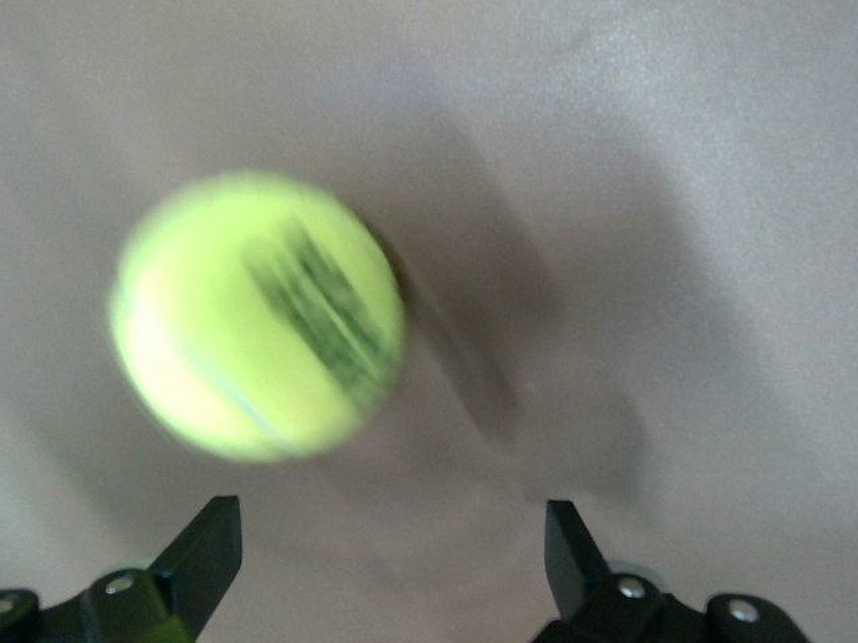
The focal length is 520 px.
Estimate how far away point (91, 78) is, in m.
0.16
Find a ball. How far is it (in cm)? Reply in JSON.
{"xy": [258, 315], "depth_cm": 12.1}
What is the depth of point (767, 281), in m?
0.14
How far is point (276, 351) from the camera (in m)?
0.12
